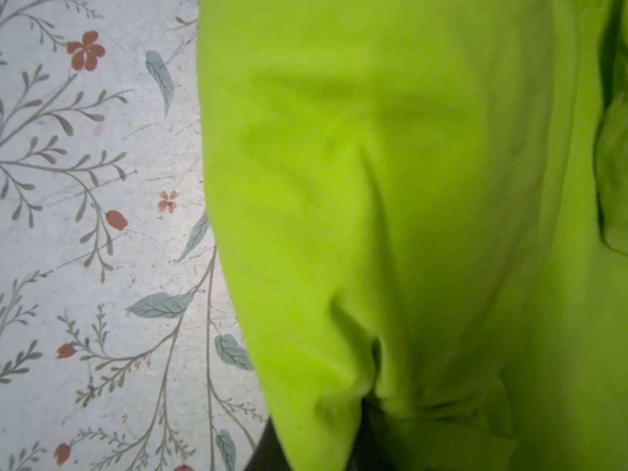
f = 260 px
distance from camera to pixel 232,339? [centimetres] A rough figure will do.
Around 14 cm.

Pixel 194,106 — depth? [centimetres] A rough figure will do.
Looks like 14 cm.

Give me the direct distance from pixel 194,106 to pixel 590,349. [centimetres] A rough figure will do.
Around 23 cm.

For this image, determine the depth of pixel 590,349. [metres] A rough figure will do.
It's 0.12 m away.

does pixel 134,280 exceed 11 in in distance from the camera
nope

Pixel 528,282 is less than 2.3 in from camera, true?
nope

